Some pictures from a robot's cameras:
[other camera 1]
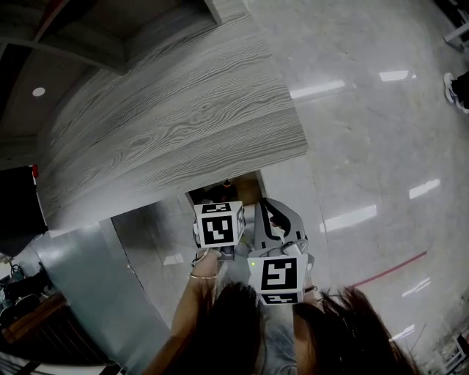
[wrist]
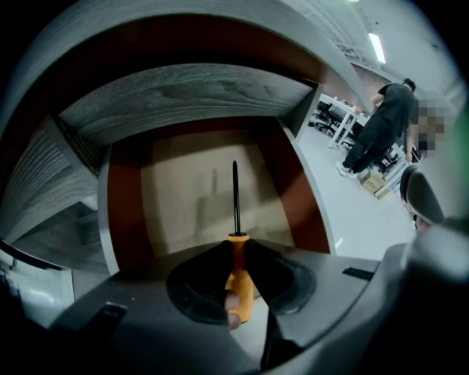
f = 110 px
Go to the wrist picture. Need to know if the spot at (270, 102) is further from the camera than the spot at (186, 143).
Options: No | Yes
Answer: No
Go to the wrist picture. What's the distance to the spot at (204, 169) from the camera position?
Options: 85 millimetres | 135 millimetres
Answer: 135 millimetres
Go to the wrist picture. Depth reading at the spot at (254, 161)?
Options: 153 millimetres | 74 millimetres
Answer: 153 millimetres
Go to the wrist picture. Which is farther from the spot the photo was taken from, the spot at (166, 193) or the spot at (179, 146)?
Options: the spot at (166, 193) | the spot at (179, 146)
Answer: the spot at (179, 146)
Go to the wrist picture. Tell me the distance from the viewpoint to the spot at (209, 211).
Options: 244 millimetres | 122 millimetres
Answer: 122 millimetres
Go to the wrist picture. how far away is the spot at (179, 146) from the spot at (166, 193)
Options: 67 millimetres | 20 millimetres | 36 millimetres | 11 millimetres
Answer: 67 millimetres
